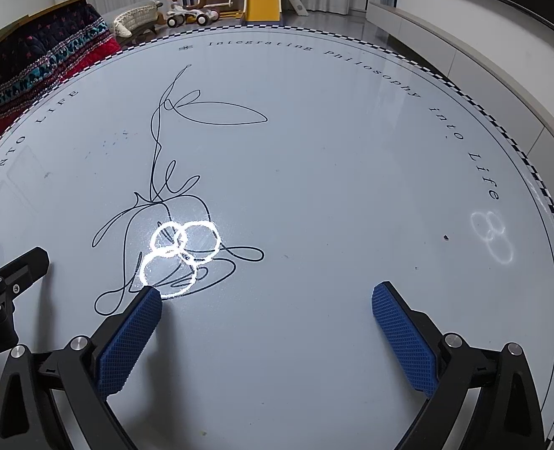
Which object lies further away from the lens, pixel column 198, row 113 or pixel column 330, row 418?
Pixel column 198, row 113 sits farther back.
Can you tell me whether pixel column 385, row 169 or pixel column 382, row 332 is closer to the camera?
Pixel column 382, row 332, I think.
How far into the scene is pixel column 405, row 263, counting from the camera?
That's 12.5 centimeters.
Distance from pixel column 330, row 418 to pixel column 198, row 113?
They're about 23.1 centimeters apart.
